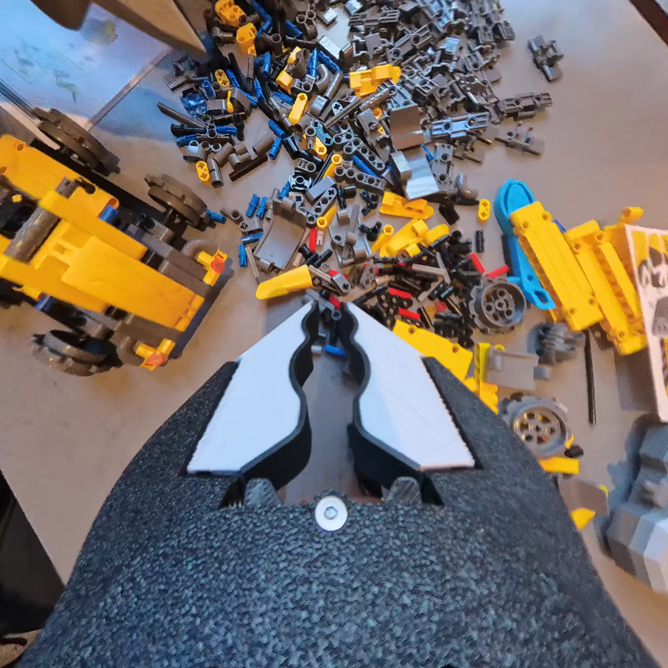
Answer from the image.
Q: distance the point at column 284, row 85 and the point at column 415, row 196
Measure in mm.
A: My estimate is 129 mm.
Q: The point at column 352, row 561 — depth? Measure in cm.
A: Around 4.6 cm.
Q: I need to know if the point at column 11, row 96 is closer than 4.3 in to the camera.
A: no
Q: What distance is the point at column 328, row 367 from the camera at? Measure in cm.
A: 19.4 cm.
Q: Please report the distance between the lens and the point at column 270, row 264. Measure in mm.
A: Maybe 187 mm.
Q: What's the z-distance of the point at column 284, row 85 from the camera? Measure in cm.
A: I'd say 20.7 cm.
